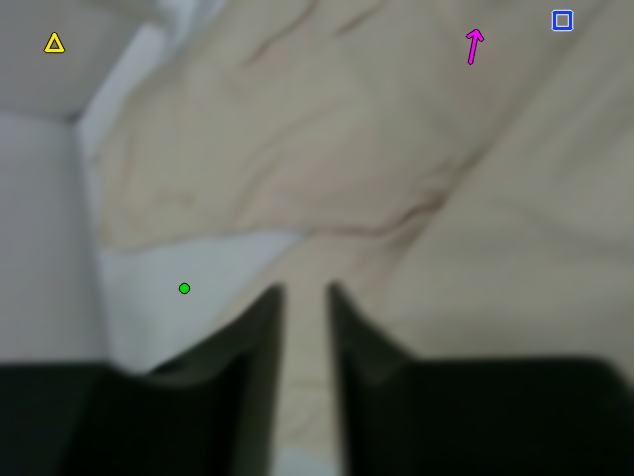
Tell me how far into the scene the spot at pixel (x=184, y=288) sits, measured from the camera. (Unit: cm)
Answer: 53.6 centimetres
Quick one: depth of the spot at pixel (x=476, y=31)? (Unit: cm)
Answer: 26.7 centimetres
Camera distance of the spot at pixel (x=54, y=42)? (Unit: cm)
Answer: 60.8 centimetres
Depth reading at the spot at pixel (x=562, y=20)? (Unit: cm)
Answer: 23.5 centimetres
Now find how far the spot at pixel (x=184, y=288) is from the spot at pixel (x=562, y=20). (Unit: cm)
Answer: 48.9 centimetres
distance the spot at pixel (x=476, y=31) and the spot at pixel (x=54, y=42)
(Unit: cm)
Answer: 64.7 centimetres
